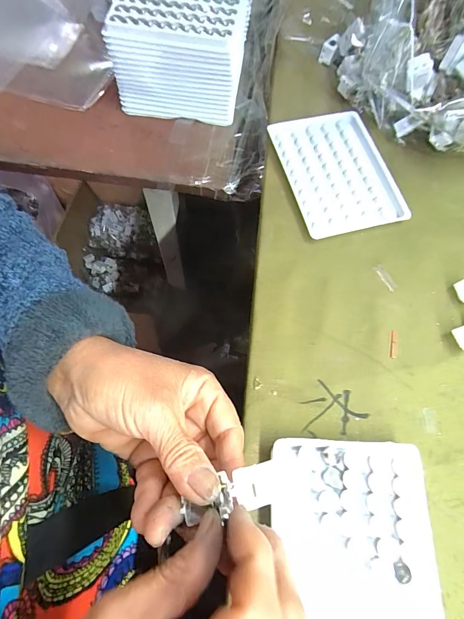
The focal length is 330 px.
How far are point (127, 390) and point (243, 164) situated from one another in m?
0.280

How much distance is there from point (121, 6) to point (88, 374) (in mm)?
345

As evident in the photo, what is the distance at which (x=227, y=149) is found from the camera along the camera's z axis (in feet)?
1.179

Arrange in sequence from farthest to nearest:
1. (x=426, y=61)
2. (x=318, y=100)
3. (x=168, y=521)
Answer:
(x=318, y=100) → (x=426, y=61) → (x=168, y=521)

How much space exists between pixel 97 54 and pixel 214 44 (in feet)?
0.633

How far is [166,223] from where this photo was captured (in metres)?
0.526

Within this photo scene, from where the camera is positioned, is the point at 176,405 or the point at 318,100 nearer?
the point at 176,405

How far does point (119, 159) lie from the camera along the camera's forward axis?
35.7 cm

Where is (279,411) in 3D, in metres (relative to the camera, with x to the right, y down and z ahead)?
(0.034, 0.072, 0.230)

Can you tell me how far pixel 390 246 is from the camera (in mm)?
279

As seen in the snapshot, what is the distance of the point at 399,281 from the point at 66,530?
32.4 centimetres

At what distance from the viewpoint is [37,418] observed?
20.2 centimetres

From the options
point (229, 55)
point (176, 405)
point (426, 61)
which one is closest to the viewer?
point (176, 405)

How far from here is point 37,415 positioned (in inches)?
7.92

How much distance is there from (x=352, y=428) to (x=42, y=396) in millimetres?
204

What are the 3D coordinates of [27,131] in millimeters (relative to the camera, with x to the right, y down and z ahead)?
(-227, -198, 363)

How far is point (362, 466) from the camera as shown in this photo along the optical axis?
210mm

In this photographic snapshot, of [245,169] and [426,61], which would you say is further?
[245,169]

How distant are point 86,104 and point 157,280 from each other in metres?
0.560

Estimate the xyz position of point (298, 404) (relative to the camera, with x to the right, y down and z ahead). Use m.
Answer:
(0.047, 0.068, 0.233)

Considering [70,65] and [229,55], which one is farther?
[70,65]

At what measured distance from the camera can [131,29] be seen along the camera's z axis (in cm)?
30.5

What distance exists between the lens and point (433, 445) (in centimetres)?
22.6
